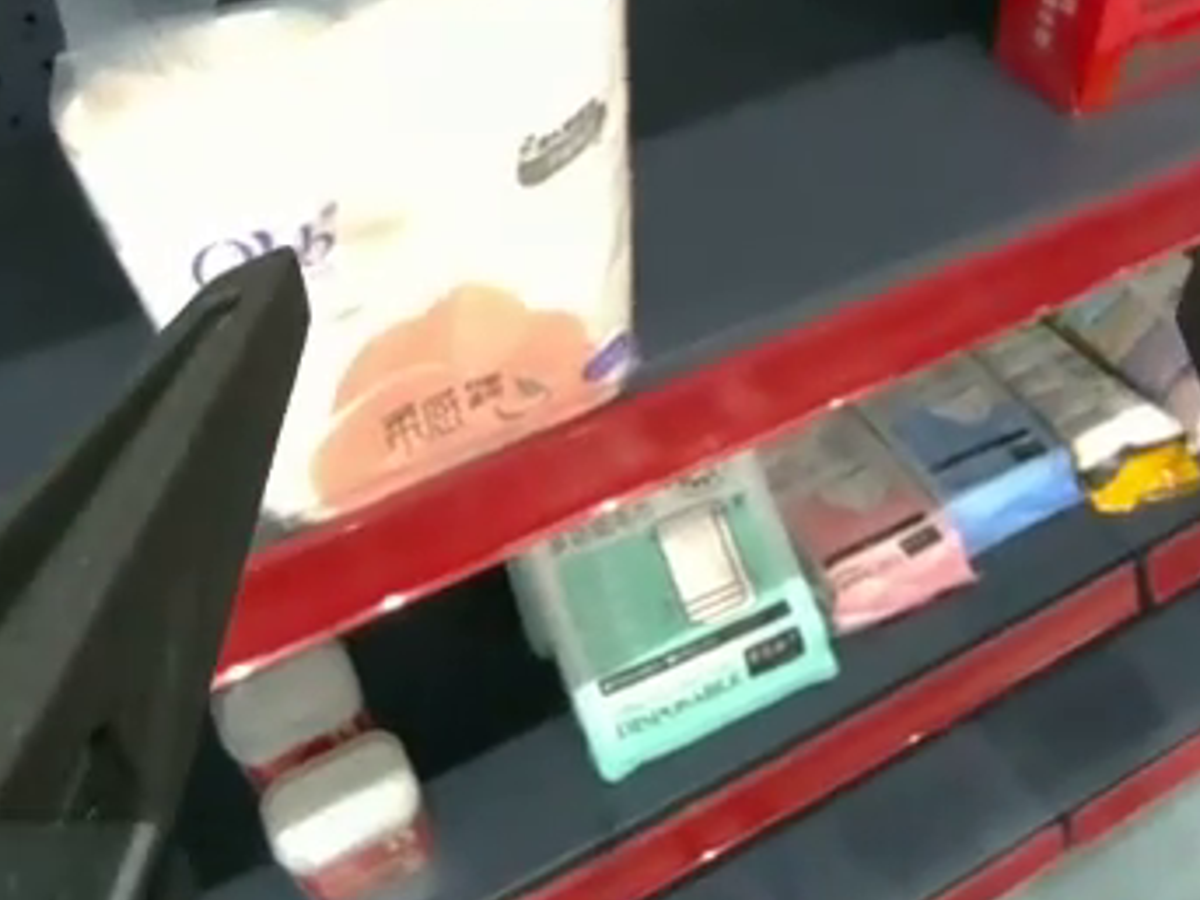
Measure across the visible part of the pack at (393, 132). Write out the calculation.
Actual span ~ 15.7 cm
Edges: (117, 256), (628, 28)
Span in the image = sqrt((628 - 117)**2 + (256 - 28)**2) = 560 px
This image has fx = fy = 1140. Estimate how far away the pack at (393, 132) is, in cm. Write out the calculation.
Depth = focal length * actual span / span in the image = 1140 * 15.7 / 560 = 32.0 cm
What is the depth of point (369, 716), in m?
0.72
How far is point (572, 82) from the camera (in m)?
0.33
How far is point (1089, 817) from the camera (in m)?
1.13
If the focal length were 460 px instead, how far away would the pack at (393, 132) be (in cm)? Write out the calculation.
Depth = focal length * actual span / span in the image = 460 * 15.7 / 560 = 12.9 cm
